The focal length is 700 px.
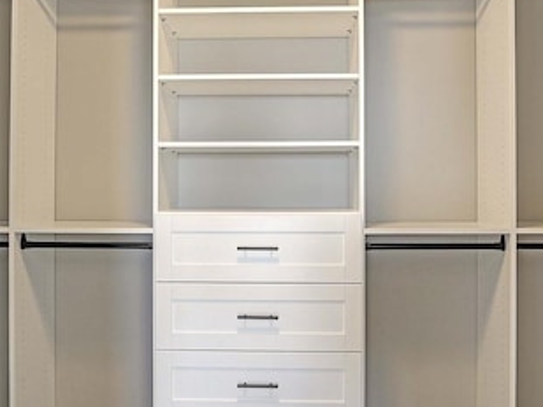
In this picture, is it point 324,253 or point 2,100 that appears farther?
point 2,100

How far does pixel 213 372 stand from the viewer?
8.31ft

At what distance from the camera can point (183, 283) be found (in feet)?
8.30

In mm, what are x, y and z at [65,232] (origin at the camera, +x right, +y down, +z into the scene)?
(-752, 105, 2560)

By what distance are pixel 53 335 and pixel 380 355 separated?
4.63 feet

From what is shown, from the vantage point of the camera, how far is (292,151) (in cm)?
294

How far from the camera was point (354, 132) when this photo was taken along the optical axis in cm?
266

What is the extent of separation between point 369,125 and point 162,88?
919mm

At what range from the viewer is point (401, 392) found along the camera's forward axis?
119 inches

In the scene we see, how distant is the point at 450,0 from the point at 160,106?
1328 millimetres

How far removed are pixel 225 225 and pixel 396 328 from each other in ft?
3.20

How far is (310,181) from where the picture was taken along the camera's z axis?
3016mm

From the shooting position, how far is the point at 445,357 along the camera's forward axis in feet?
9.92

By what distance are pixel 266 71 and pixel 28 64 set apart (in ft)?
3.19

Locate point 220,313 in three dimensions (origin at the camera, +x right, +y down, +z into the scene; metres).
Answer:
(-0.18, 0.39, 2.53)

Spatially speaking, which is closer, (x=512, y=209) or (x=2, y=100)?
(x=512, y=209)

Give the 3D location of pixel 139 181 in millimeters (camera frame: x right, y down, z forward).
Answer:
(-575, -97, 3050)

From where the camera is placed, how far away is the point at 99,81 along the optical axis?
120 inches

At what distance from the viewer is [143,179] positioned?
3.05m

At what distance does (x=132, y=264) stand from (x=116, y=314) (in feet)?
0.76
